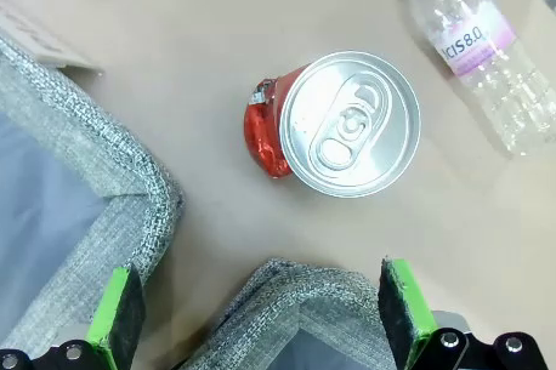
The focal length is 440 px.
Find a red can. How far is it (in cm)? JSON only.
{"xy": [334, 124], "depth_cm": 14.9}
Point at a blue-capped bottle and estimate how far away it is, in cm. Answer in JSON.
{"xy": [474, 60], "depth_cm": 25.4}
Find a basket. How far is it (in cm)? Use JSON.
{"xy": [249, 326], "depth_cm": 17.2}
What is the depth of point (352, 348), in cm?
24.6
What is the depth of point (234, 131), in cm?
26.4
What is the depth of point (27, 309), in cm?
21.7
